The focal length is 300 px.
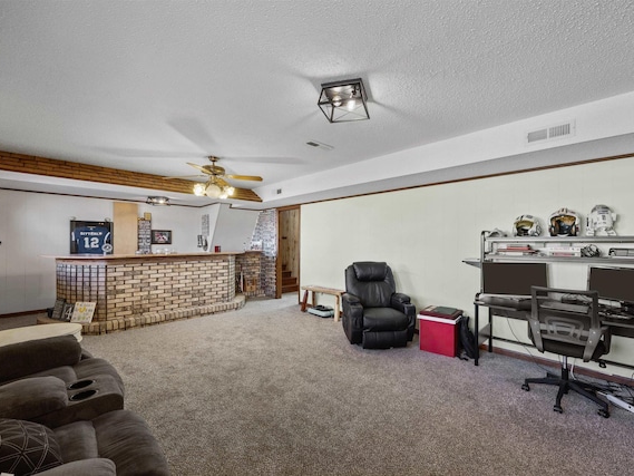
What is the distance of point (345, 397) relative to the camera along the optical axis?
2626 millimetres

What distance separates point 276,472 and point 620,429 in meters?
2.52

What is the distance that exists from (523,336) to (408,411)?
2055 millimetres

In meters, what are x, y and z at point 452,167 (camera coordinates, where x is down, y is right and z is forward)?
(-0.82, 1.60, 3.37)

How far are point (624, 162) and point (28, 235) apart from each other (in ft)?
29.0

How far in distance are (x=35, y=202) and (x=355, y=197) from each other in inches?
233

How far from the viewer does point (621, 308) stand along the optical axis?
8.78ft

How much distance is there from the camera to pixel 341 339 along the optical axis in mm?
4178

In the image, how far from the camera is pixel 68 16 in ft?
5.42

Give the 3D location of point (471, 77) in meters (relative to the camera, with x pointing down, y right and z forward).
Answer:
(-1.17, 1.14, 2.11)

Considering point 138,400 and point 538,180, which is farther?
point 538,180

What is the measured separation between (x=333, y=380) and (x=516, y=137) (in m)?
3.01

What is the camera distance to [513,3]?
1456 mm

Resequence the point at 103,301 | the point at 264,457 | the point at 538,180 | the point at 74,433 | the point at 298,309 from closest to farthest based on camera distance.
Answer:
the point at 74,433, the point at 264,457, the point at 538,180, the point at 103,301, the point at 298,309

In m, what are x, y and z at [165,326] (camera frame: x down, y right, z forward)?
(1.44, -2.46, 4.95)

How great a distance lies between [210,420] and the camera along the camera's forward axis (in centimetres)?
234

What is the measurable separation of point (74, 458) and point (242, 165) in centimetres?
390

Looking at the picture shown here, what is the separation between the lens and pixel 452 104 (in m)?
2.52

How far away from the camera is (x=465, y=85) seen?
2.22 metres

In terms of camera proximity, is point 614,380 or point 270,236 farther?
point 270,236

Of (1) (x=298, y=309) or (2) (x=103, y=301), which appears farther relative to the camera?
(1) (x=298, y=309)

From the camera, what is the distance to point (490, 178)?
3731 mm

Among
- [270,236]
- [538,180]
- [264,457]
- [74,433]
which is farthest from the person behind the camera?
[270,236]
